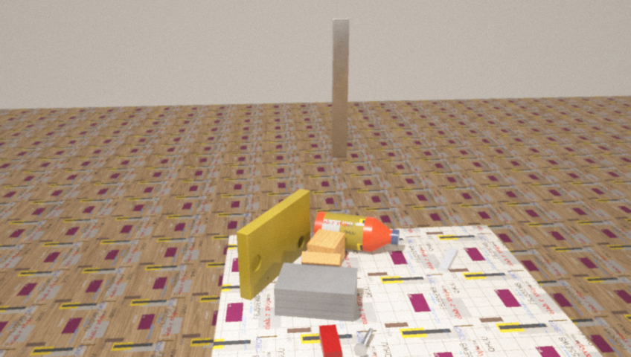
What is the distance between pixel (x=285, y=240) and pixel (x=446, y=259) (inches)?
12
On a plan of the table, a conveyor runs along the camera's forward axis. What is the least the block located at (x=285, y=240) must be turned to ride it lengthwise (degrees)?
28
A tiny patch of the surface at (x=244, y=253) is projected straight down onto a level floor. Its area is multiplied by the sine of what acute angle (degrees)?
0
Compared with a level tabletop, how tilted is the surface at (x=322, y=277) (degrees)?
0
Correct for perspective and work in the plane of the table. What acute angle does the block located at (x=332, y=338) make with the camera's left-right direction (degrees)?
84
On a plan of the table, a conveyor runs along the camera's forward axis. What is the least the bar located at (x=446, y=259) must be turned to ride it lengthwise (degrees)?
27
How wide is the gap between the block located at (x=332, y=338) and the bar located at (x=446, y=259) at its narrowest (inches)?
11
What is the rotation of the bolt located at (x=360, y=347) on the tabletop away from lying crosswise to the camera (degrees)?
66
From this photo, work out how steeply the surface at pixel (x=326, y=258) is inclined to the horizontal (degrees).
37
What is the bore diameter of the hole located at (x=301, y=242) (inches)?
1
